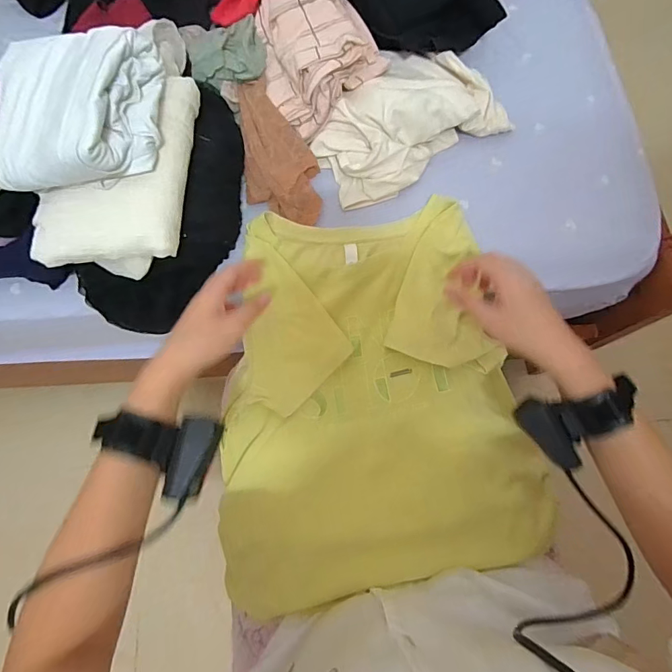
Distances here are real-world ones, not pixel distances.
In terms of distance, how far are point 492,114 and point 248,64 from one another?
12.93 inches

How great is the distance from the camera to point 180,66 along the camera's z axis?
0.482 metres

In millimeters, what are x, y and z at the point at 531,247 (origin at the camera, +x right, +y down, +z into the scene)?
(260, -119, 560)

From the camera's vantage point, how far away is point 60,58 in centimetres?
39.3

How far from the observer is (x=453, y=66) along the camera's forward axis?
0.564m

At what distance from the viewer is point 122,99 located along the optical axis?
1.285 feet

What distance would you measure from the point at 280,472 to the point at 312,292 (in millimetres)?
210

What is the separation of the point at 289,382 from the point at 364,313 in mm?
128

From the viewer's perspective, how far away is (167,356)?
0.377 metres

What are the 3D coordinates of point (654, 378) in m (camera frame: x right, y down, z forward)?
(0.783, 0.101, 1.056)

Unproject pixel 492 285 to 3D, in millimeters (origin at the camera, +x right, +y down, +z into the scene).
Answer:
(155, -51, 418)

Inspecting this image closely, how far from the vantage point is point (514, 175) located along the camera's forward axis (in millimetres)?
568

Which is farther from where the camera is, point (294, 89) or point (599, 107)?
point (599, 107)

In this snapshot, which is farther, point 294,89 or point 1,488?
point 1,488

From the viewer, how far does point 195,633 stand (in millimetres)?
863

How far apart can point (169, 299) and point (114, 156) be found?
172 millimetres

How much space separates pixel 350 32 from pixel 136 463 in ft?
1.704

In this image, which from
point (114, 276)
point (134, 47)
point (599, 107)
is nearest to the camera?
point (134, 47)

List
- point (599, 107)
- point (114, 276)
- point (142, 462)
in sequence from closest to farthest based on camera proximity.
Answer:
1. point (142, 462)
2. point (114, 276)
3. point (599, 107)

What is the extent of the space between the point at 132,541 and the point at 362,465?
0.233 meters

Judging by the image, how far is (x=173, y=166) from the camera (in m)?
0.437

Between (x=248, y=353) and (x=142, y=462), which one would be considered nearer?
(x=142, y=462)

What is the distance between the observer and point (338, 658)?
30.6 cm
